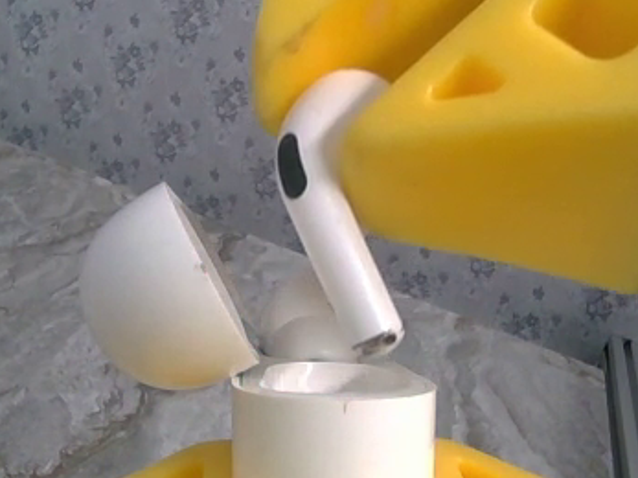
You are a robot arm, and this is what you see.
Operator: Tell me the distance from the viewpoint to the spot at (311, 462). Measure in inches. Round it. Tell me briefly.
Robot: Around 3 in.
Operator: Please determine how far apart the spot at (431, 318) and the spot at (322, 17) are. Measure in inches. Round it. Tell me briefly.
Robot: Looks like 23 in.
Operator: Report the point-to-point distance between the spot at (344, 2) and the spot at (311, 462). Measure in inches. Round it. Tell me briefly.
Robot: Around 2 in, point to point.
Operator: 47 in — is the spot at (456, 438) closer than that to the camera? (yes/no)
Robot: Yes
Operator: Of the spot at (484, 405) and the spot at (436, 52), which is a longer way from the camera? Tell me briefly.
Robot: Looks like the spot at (484, 405).
